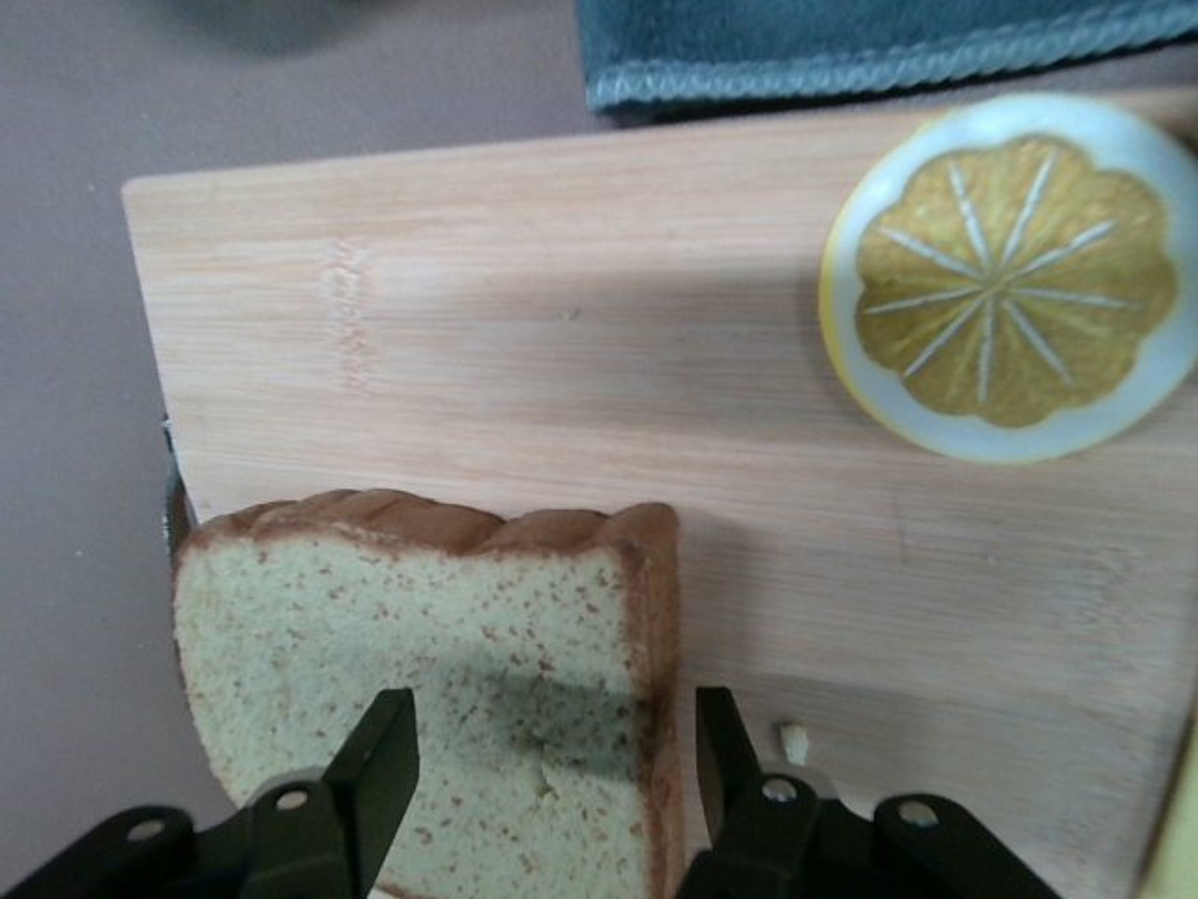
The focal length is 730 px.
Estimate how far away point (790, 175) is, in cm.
12.8
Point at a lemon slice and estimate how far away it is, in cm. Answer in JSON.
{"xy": [1008, 280], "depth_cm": 11.7}
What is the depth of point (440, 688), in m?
0.170
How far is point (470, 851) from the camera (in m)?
0.183
